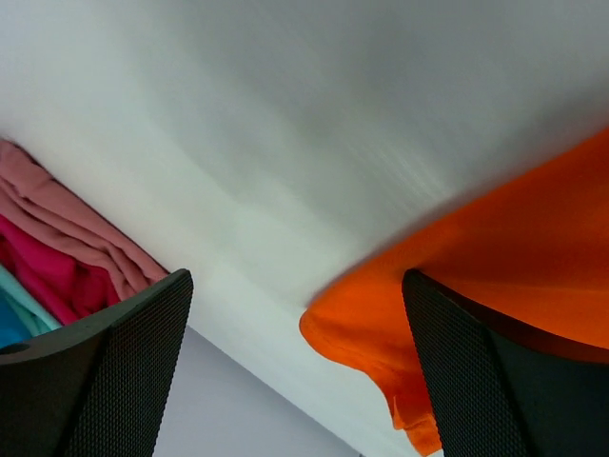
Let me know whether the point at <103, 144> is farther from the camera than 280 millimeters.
nope

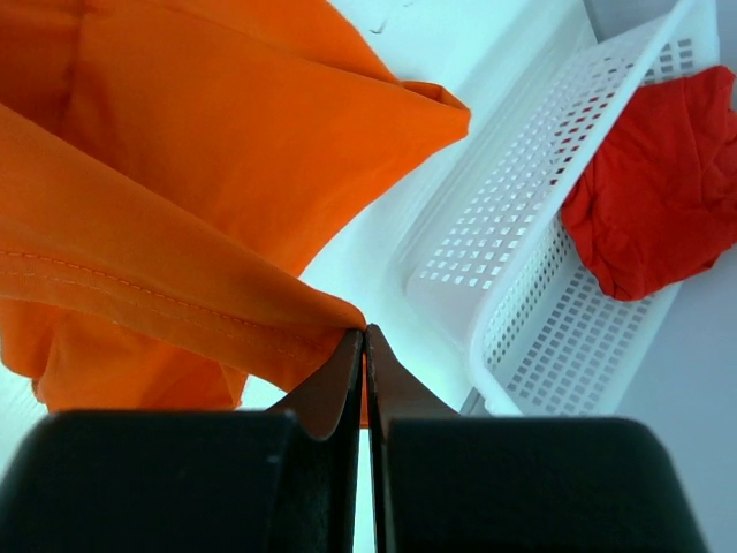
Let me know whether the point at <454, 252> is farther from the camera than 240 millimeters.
yep

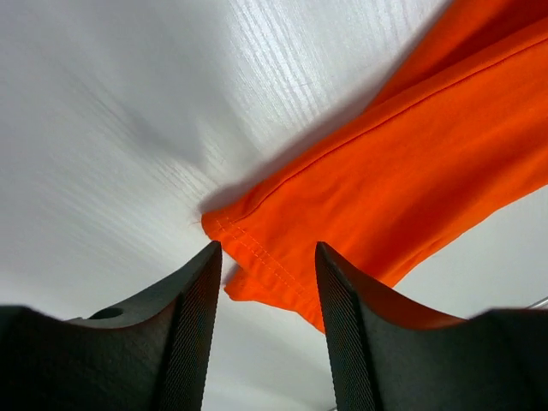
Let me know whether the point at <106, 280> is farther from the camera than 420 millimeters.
nope

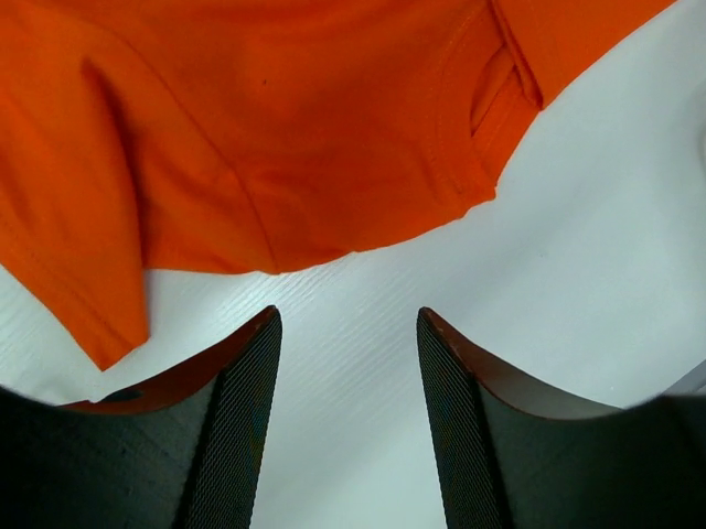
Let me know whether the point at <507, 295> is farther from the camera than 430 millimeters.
nope

